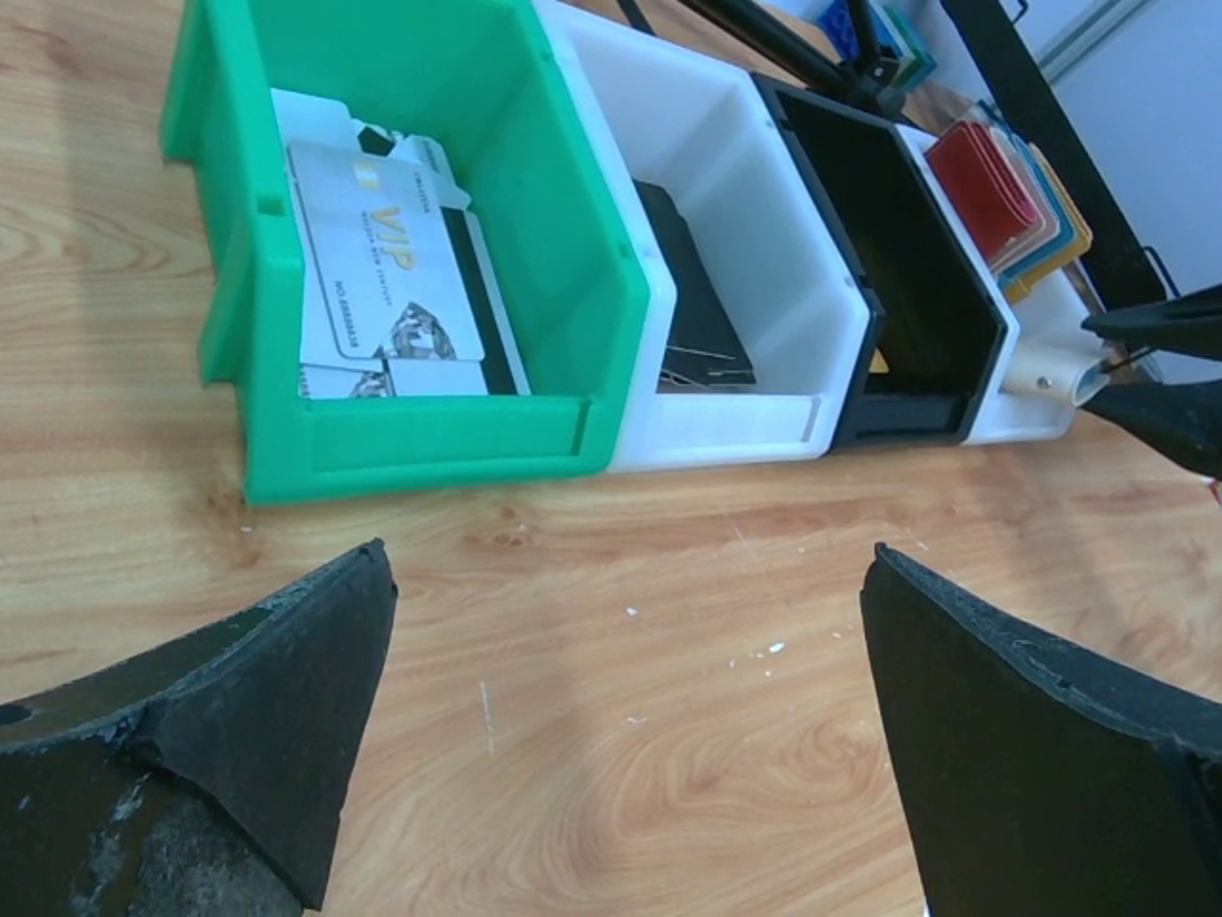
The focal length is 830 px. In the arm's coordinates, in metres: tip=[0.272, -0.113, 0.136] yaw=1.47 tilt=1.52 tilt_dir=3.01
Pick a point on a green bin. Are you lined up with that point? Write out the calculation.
Green bin: pixel (438, 67)
Spot straight below the gripper: (402, 744)
Error right in the picture ≈ -0.047 m (measured parallel to the ground, though from here the point appears right of the landing spot)
Error up in the picture ≈ 0.235 m
Picture right, in the arm's axes = (cos(yaw), sin(yaw)) = (cos(1.47), sin(1.47)) = (0.101, 0.995)
Picture up, in the arm's axes = (-sin(yaw), cos(yaw)) = (-0.995, 0.101)
Move = error right × picture right + error up × picture up = -0.047 × (0.101, 0.995) + 0.235 × (-0.995, 0.101) = (-0.239, -0.023) m
Goal = tip + move = (0.272, -0.113) + (-0.239, -0.023) = (0.033, -0.136) m
Distance to move = √((-0.239)² + (-0.023)²) = 0.240 m
Lined up (within 0.02 m)? 0.240 ≥ 0.02, so no
